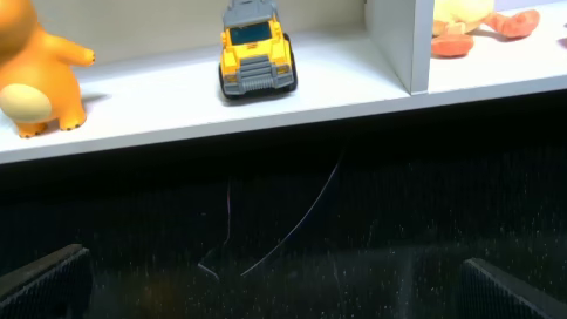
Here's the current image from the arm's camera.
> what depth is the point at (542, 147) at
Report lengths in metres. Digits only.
0.364
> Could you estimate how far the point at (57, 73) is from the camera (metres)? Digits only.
0.305
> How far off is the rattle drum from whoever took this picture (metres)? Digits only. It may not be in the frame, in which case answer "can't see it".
can't see it
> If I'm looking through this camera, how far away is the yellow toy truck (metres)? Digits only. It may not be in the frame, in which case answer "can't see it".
0.307
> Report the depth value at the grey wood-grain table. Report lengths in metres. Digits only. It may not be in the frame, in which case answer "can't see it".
can't see it
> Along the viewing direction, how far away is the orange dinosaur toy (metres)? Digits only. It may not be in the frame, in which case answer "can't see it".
0.278
